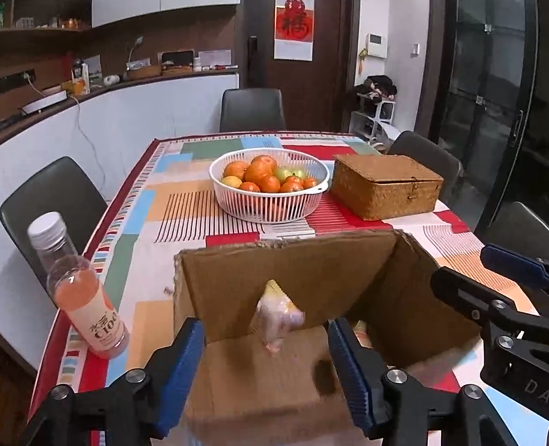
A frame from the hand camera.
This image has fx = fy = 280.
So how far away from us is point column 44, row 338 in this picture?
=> 73 cm.
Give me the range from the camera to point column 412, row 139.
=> 90 cm.
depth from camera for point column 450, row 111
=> 151 cm.
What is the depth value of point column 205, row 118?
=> 180 cm.
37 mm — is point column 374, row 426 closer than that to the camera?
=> Nope.
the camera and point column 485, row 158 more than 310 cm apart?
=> Nope.
